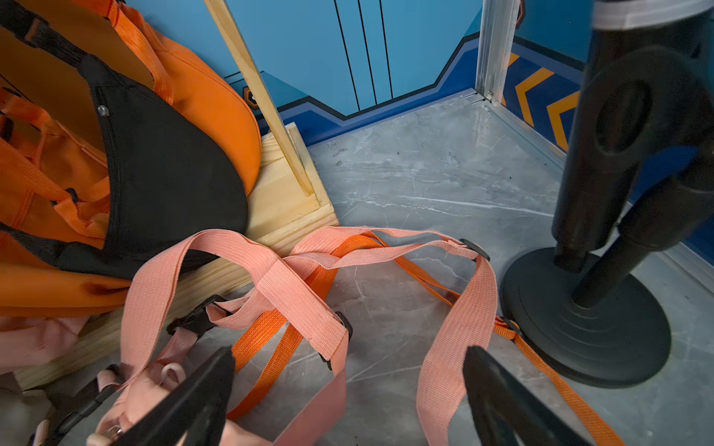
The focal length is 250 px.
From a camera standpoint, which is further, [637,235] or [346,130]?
[346,130]

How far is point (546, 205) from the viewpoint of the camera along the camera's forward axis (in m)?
0.30

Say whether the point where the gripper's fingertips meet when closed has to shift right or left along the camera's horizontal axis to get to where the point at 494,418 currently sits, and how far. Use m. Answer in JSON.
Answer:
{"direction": "right", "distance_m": 0.046}

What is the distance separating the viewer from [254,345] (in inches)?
11.11

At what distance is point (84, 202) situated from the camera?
0.31 m

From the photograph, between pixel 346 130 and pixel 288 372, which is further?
pixel 346 130

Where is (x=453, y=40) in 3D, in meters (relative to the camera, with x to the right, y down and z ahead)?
(0.199, -0.313, 0.474)

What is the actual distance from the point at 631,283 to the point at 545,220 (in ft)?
0.30

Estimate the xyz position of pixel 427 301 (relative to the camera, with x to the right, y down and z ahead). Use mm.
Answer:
(84, 84, 270)

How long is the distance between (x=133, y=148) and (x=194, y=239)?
0.579 ft

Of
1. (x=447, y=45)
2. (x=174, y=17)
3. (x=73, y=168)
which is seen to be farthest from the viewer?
(x=447, y=45)

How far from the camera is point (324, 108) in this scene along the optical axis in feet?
1.69

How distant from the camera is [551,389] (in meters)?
0.20

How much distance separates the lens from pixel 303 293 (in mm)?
252

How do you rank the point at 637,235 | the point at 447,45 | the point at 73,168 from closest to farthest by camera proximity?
the point at 637,235, the point at 73,168, the point at 447,45

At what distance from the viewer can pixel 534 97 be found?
43.5 centimetres

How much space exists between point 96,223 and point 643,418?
0.55 m

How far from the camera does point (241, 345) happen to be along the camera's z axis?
0.905 feet

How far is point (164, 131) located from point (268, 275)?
0.836 feet

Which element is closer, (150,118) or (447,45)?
(150,118)

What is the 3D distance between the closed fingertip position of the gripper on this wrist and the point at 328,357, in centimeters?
16.4

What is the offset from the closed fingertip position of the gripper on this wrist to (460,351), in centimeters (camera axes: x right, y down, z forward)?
(9.1, 5.2, 11.0)

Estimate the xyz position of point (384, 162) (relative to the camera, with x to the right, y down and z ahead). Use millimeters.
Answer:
(60, -88, 431)

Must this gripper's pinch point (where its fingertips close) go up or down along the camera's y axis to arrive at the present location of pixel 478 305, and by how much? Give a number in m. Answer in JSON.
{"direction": "down", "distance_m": 0.022}

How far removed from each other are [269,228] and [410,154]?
259mm

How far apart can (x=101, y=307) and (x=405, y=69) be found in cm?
56.5

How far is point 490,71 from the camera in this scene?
19.50 inches
